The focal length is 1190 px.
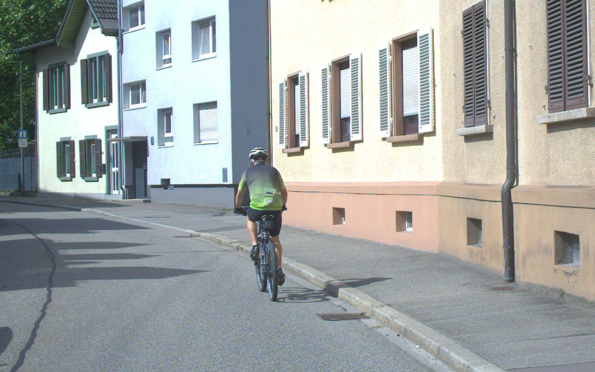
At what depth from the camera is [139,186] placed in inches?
1809

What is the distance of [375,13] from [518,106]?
7571 millimetres

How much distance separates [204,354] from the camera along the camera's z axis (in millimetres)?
9712

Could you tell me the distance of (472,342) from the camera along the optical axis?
9.67 metres

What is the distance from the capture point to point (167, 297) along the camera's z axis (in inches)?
546

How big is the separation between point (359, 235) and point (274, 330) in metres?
10.1

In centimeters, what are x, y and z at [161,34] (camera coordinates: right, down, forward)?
(-497, -552, 4356)

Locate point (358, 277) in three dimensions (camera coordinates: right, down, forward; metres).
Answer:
(0.78, 1.15, 15.15)

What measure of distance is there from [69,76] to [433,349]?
4388cm

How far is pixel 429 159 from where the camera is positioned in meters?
18.0

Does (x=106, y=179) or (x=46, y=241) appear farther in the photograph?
(x=106, y=179)

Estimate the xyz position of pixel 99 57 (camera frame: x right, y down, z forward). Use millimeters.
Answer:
(-8156, -5235, 48981)

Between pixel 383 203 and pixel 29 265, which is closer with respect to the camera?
pixel 29 265

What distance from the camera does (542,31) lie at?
12692 mm

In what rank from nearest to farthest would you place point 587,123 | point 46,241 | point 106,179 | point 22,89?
1. point 587,123
2. point 46,241
3. point 106,179
4. point 22,89

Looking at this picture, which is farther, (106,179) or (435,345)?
(106,179)

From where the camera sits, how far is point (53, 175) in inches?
2123

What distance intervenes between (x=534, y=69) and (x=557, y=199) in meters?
1.73

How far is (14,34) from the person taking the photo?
62494 millimetres

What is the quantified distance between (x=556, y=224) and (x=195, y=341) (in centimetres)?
403

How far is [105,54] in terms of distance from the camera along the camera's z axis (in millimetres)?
48362

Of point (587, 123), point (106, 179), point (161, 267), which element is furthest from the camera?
point (106, 179)

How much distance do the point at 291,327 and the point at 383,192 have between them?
862 cm
